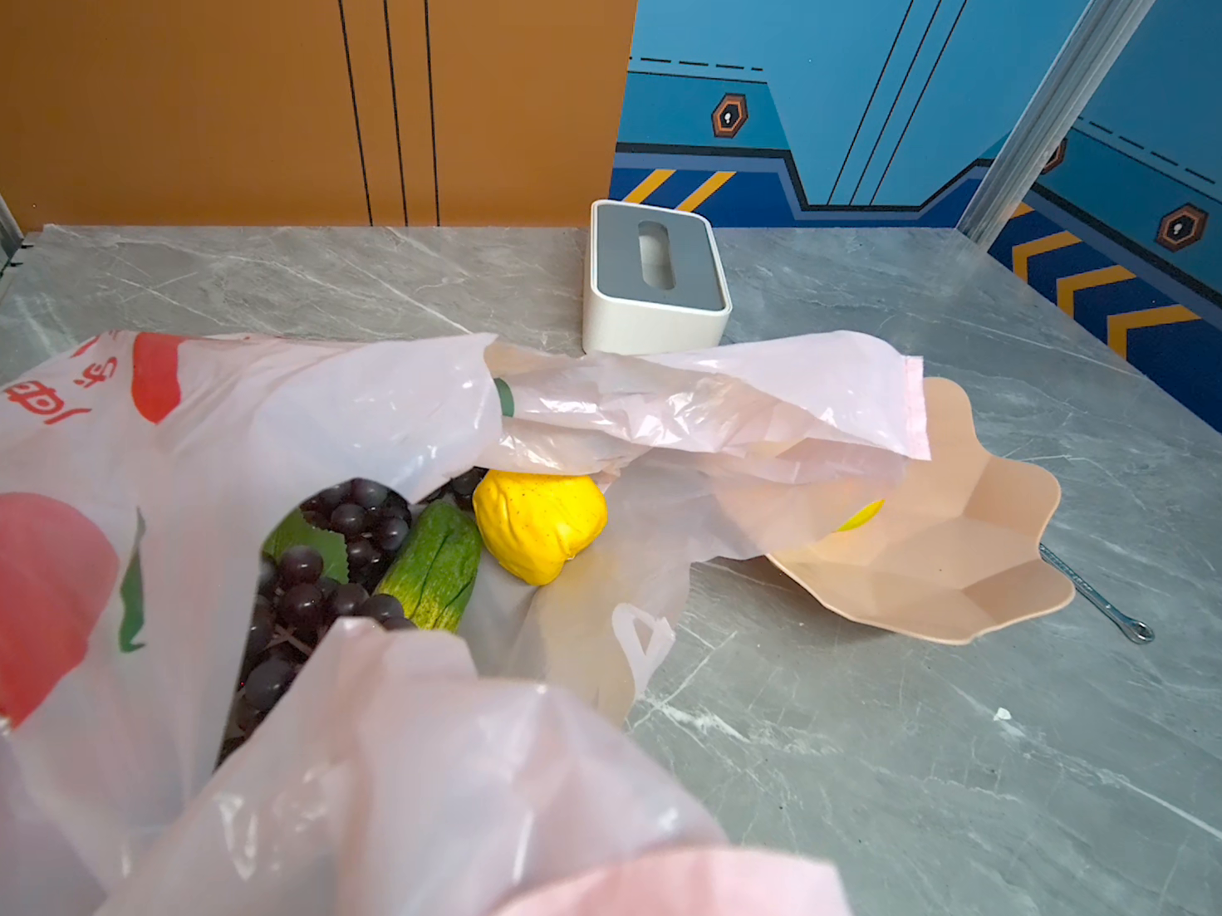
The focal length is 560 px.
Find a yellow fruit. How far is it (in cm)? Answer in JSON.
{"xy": [541, 513], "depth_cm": 27.5}
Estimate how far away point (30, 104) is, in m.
0.47
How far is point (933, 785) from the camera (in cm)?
31.5
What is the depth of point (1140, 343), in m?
0.70
